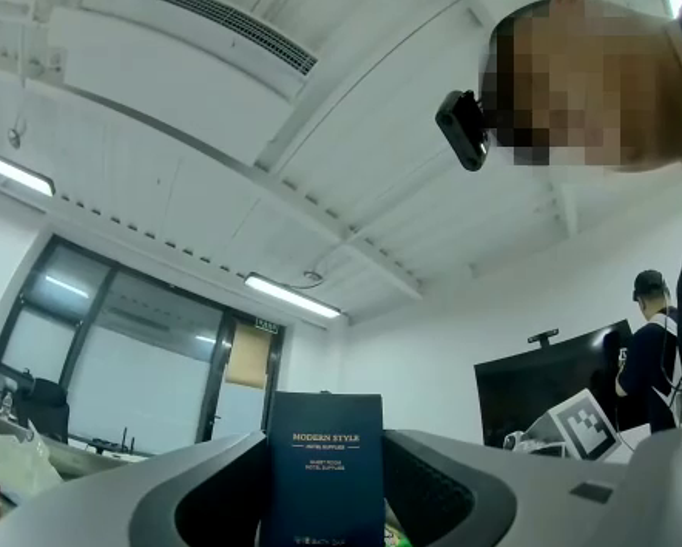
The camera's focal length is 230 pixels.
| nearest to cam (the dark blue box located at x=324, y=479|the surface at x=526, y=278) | the dark blue box located at x=324, y=479 |
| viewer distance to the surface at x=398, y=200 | 2.1m |
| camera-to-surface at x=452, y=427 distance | 2.1m |
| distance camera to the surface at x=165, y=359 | 2.3m |
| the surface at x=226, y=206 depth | 2.1m |
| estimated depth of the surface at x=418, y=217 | 2.2m |
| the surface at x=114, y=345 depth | 1.9m |
